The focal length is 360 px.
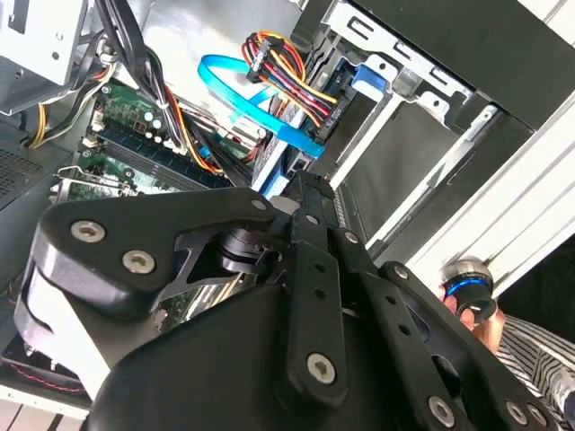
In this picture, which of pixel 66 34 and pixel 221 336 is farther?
pixel 66 34

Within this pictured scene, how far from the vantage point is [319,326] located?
7.2 centimetres

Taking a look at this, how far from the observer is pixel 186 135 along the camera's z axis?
28.9 cm

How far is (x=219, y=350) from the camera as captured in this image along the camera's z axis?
65 mm

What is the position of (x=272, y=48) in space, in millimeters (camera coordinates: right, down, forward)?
(-7, -86, 183)

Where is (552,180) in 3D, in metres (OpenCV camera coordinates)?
(0.293, -0.037, 0.388)

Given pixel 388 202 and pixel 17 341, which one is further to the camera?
pixel 17 341

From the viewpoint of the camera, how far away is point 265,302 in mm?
82

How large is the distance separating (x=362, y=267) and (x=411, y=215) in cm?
10.9

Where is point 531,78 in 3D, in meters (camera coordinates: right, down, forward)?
(0.114, -0.063, 0.164)

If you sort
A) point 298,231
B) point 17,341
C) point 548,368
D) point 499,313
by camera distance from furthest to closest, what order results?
1. point 548,368
2. point 499,313
3. point 17,341
4. point 298,231

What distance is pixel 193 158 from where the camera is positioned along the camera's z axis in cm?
30.6

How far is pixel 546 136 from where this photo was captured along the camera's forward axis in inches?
14.24

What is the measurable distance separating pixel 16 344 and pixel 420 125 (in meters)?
0.40

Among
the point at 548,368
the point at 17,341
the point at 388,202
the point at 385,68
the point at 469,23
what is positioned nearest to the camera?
the point at 469,23

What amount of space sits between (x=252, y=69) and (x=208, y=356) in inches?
6.35

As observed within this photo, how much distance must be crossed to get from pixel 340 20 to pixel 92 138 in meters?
0.27

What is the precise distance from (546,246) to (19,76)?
54.2 cm

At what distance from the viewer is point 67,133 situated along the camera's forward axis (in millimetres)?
353

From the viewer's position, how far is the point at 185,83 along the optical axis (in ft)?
1.10

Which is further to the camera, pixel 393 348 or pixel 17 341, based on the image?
pixel 17 341

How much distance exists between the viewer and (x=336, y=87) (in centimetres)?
19.5

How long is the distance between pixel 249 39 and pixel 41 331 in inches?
6.98
